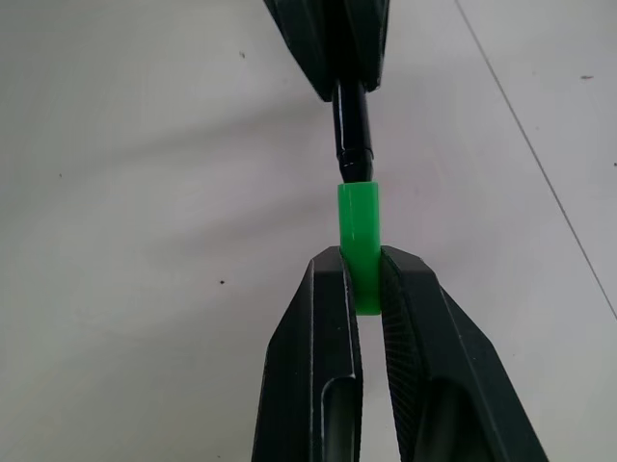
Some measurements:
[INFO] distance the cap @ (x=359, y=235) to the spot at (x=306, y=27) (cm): 6
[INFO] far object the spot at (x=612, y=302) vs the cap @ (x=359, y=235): spot at (x=612, y=302)
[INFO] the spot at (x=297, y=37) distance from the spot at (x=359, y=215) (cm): 5
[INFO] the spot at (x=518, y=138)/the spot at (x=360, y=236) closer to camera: spot at (x=360, y=236)
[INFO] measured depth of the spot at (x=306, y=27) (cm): 10
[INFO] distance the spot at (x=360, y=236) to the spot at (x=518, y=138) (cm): 24
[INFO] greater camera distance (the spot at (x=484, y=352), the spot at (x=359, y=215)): spot at (x=359, y=215)
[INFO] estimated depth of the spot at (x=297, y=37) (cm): 10
